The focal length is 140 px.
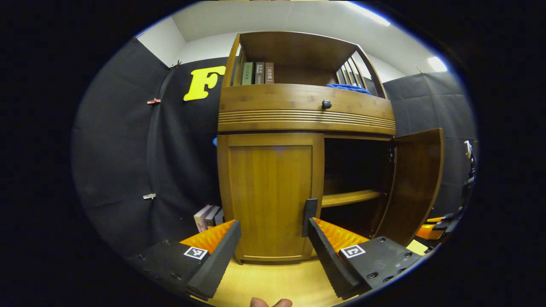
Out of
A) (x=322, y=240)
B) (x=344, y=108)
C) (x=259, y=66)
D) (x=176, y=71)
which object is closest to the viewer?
(x=322, y=240)

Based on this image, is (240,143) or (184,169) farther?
(184,169)

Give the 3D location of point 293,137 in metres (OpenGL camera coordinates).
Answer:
(0.053, 0.055, -0.343)

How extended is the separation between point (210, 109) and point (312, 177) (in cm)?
78.5

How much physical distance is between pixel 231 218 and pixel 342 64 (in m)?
1.051

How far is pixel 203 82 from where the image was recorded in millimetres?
760

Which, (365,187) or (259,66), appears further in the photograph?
(259,66)

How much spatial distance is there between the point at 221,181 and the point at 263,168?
4.76 inches

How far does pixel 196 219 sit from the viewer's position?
48.9cm

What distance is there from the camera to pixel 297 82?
0.718 m

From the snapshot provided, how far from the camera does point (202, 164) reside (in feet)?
2.592

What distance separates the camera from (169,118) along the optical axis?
2.344 ft

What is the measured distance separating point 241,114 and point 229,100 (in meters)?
0.065

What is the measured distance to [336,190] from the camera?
0.475 m

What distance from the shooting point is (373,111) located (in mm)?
324

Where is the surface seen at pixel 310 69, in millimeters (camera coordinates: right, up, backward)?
(249, 655, -711)

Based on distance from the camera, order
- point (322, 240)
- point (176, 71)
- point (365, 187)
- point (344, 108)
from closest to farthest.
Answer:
point (322, 240) < point (344, 108) < point (365, 187) < point (176, 71)

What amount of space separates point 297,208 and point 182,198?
83.1 centimetres

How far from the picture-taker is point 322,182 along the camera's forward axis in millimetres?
351

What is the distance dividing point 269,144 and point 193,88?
0.862 metres

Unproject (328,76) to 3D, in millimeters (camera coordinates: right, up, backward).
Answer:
(374, 609, -720)

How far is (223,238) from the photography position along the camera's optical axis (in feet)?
0.325

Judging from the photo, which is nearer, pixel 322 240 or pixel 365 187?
pixel 322 240
